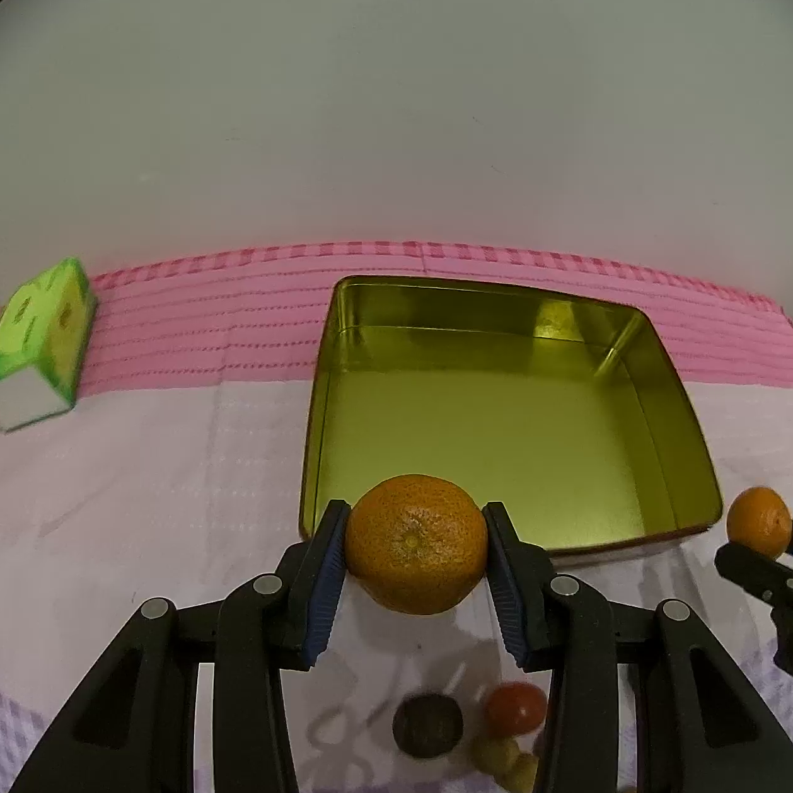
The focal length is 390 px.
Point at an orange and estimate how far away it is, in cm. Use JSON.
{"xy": [416, 543], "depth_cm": 9.3}
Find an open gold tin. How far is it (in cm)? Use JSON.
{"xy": [673, 387], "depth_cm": 22.3}
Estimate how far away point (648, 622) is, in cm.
6.3
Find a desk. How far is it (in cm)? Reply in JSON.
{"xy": [96, 486], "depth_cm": 18.3}
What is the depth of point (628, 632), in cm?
6.1
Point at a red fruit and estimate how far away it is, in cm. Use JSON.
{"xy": [514, 707], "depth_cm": 12.9}
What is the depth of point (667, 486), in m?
0.224
